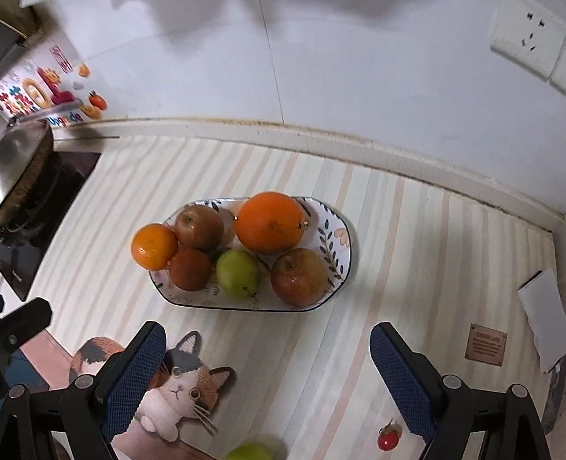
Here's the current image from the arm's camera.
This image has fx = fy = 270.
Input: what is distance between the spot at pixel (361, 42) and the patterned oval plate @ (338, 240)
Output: About 25.2 cm apart.
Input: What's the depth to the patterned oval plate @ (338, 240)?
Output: Close to 34.6 cm.
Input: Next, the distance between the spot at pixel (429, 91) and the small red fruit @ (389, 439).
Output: 41.7 cm or so.
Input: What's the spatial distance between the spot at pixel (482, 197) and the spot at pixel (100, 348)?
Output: My estimate is 66.6 cm.
